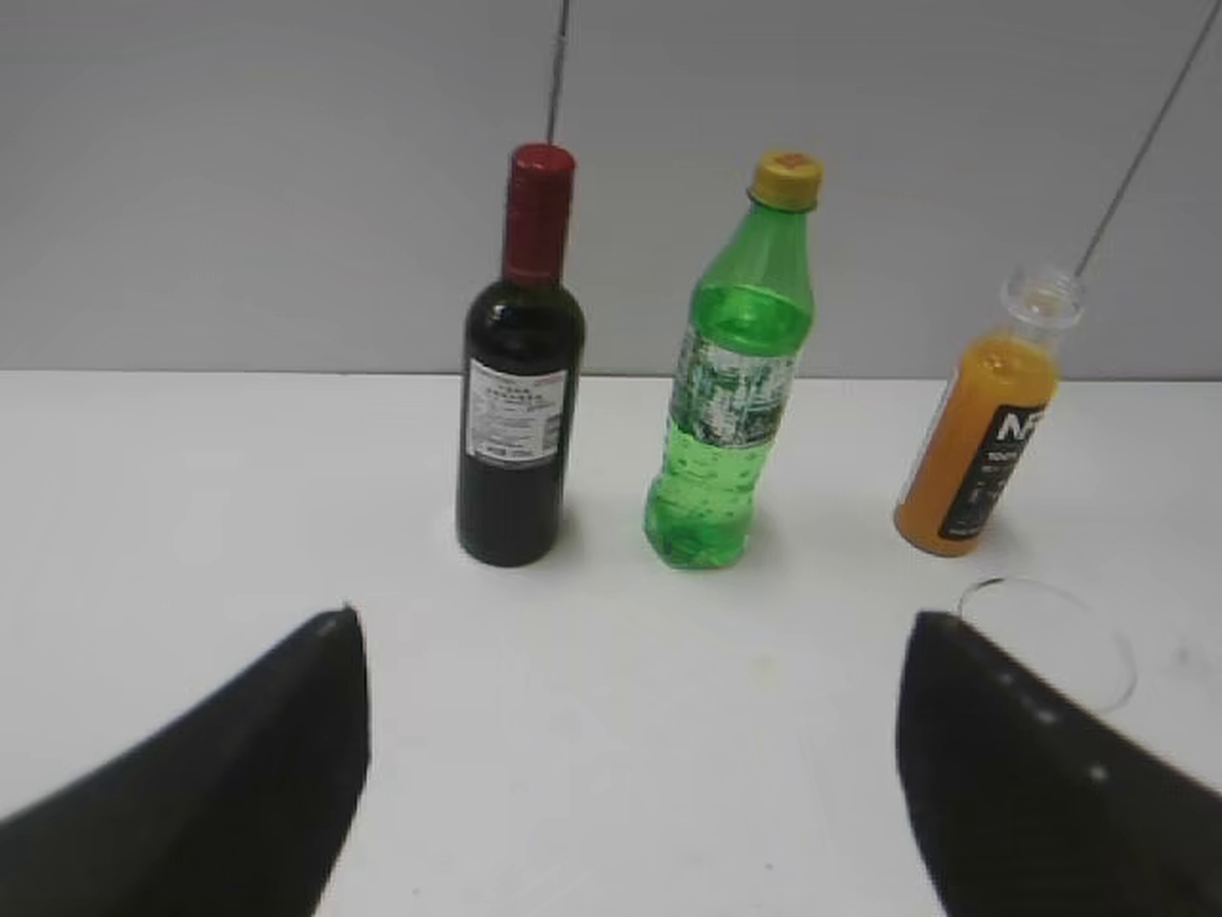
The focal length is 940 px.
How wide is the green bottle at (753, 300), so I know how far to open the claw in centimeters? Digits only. 5.5
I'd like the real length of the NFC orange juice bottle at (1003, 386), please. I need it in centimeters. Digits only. 17.8
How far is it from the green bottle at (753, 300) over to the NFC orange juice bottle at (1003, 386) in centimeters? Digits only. 15.5
